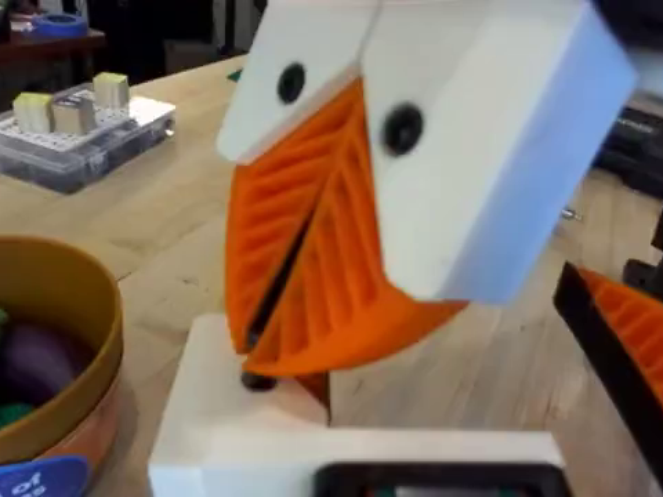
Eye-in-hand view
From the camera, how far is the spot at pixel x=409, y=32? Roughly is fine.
5 inches.

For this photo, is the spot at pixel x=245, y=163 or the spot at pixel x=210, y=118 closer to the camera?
The spot at pixel x=245, y=163.

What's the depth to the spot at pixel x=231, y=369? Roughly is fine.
5 inches.

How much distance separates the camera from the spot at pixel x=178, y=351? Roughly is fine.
14 inches.

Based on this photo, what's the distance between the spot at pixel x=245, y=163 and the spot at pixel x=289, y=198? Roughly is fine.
1 inch.

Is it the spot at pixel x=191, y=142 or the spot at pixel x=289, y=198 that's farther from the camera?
The spot at pixel x=191, y=142.

